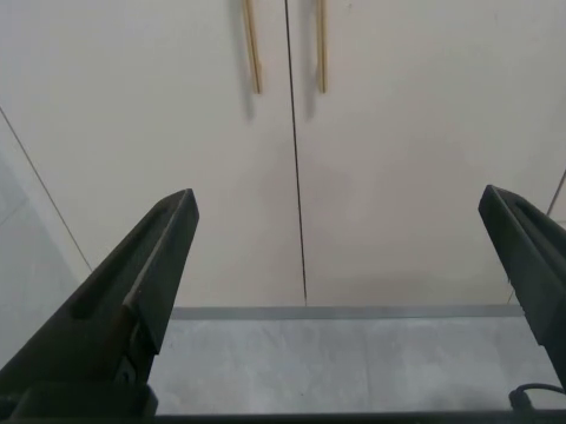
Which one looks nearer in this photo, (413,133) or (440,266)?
(413,133)

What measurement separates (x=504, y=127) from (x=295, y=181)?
12.10 inches

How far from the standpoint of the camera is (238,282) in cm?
73.2

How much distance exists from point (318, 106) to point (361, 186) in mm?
146

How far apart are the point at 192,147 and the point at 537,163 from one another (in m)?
0.508

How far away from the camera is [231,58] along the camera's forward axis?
479mm

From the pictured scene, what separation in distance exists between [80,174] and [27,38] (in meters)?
0.192

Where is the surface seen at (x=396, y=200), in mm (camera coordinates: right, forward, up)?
(180, 603, 18)

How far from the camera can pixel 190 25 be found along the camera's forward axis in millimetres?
459

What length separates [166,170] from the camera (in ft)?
1.922

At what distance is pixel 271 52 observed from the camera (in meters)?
0.473

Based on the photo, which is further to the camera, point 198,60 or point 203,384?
point 203,384

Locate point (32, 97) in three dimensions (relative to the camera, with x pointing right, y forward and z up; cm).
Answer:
(-32.8, 52.7, 15.1)

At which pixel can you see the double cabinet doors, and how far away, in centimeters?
[289, 140], 54.5 centimeters

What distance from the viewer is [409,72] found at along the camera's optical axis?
478mm

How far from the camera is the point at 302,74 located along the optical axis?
0.488 m

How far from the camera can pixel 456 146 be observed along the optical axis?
537 millimetres

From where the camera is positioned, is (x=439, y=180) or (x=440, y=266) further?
(x=440, y=266)
